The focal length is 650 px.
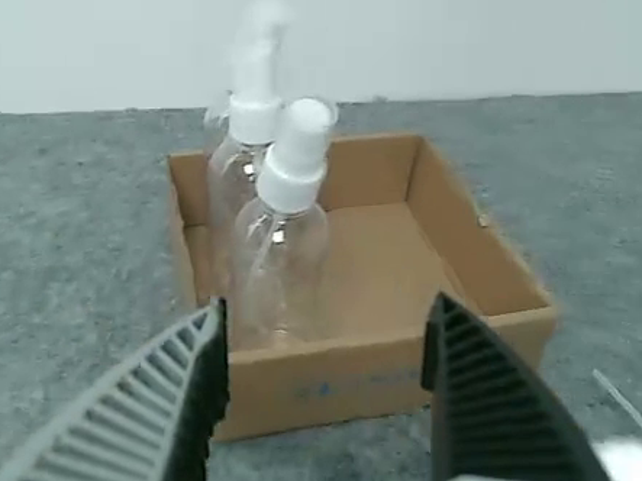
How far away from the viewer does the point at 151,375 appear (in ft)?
0.34

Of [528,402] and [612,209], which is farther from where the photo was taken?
[612,209]

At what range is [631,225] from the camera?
479 millimetres

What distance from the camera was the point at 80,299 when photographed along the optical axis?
38.7 cm

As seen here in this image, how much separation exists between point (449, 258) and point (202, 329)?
1.094 ft

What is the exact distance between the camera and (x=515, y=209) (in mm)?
483

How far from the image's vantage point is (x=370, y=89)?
0.60 metres

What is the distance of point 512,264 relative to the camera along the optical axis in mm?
370

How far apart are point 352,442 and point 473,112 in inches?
13.73

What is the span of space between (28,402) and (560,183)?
399mm

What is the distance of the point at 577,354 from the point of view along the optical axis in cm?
39.4

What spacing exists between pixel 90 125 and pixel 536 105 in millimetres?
388

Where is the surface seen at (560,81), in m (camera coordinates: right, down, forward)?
(0.228, -0.152, 0.626)

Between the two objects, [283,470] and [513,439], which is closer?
[513,439]

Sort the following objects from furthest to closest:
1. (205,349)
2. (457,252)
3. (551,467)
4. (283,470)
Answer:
(457,252)
(283,470)
(205,349)
(551,467)

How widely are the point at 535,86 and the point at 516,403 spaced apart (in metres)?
0.58

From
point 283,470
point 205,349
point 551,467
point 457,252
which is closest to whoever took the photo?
point 551,467

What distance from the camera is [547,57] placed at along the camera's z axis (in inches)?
23.70

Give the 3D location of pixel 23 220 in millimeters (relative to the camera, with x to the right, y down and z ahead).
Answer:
(-198, -13, 432)

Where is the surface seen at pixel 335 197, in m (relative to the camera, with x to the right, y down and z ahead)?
(0.010, -0.031, 0.472)

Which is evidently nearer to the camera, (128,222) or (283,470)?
(283,470)

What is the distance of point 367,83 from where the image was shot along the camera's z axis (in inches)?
23.27

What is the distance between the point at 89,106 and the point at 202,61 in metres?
0.11
